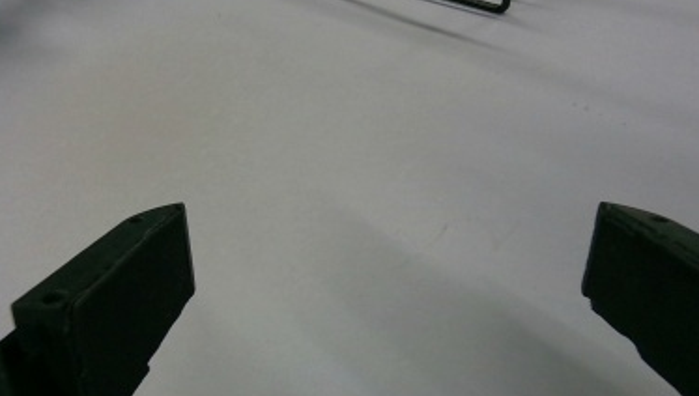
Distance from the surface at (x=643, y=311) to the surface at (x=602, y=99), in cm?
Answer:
About 12.2 centimetres
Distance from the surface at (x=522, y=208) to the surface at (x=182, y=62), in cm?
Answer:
About 21.5 centimetres
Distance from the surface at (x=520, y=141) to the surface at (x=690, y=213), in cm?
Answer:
About 6.0 centimetres
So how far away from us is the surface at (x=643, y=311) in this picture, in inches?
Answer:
About 2.9 inches
